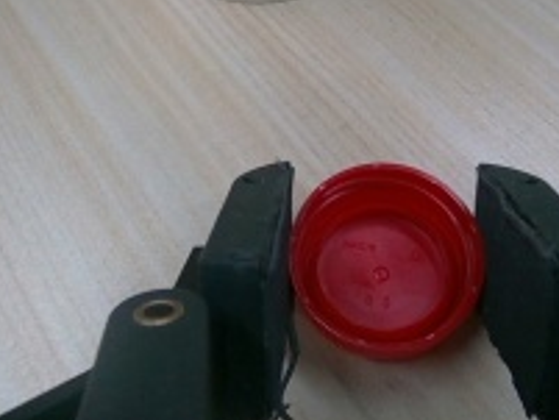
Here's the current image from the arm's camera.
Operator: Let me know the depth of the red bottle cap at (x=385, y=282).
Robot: 0.089 m, roughly.
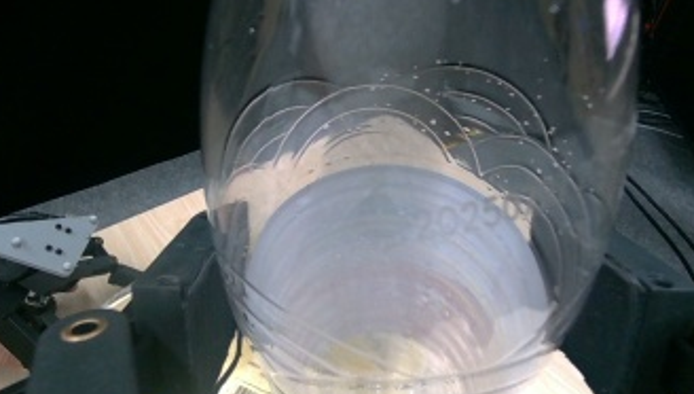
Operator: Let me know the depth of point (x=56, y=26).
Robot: 1.003 m, roughly.
